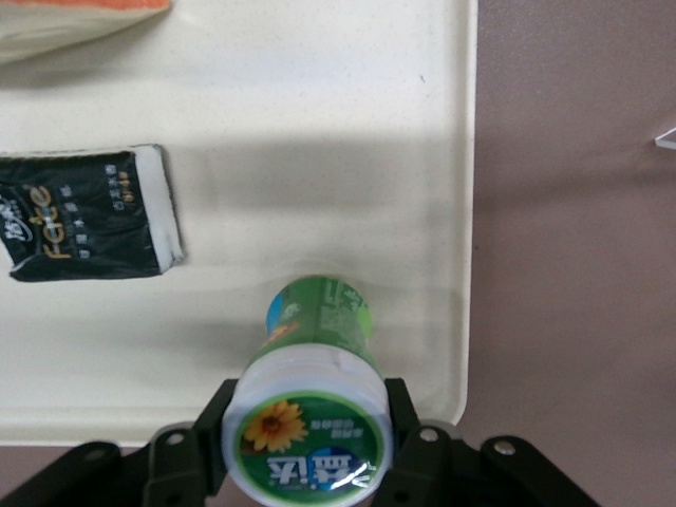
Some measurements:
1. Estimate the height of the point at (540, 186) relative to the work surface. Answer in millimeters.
approx. 0 millimeters
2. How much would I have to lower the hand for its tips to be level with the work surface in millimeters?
approx. 56 millimeters
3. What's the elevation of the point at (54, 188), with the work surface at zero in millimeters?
approx. 34 millimeters
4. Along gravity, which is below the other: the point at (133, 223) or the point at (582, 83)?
the point at (582, 83)
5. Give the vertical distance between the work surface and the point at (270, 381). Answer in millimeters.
approx. 83 millimeters
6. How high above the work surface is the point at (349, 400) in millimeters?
approx. 84 millimeters
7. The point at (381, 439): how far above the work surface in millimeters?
approx. 84 millimeters
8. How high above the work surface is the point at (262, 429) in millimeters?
approx. 88 millimeters
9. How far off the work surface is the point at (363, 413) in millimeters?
approx. 84 millimeters
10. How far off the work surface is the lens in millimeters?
approx. 180 millimeters
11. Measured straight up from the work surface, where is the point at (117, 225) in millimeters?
approx. 32 millimeters
